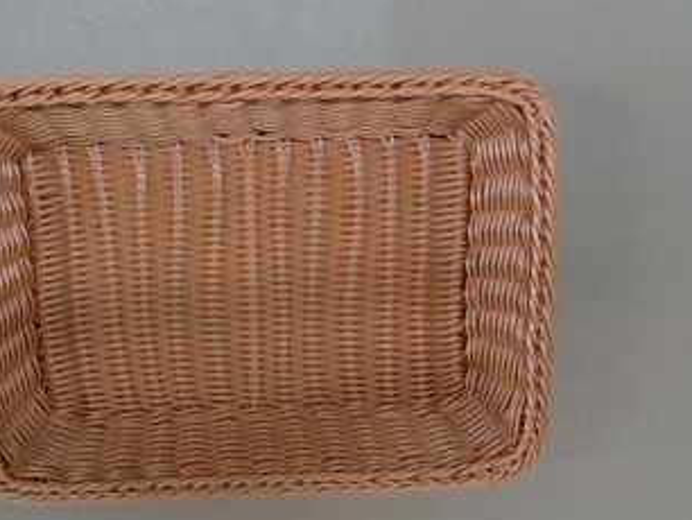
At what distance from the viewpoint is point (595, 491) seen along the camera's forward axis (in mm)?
613

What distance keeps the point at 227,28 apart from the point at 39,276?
0.190 metres

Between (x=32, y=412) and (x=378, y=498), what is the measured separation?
235 millimetres

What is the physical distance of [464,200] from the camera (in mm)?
557

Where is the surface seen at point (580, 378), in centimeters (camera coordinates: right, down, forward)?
(15.4, 7.9, 59.7)

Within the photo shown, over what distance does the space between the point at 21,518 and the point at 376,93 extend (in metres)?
0.356

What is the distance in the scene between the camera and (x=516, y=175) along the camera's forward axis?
52.3cm

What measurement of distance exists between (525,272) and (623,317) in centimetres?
10.9

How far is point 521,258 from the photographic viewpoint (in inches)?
20.77

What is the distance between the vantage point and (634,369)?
602 mm

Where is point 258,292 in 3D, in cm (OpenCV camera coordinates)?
(-5.5, 2.1, 54.8)

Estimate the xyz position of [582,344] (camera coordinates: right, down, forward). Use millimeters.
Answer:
(154, 56, 594)

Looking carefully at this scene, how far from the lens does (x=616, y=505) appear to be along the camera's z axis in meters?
0.617

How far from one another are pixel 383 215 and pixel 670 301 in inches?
7.99

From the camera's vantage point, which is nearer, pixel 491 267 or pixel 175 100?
pixel 175 100

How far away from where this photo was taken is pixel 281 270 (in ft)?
1.796

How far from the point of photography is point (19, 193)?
0.511 meters

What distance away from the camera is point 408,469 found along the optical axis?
52.7 centimetres

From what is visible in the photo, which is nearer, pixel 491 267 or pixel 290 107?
pixel 290 107

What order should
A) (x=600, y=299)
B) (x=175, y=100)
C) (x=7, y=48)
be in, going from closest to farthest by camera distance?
1. (x=175, y=100)
2. (x=7, y=48)
3. (x=600, y=299)

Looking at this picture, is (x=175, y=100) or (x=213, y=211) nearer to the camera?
(x=175, y=100)

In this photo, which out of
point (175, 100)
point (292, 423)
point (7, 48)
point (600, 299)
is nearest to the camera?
point (175, 100)

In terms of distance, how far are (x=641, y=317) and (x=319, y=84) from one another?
0.273 m
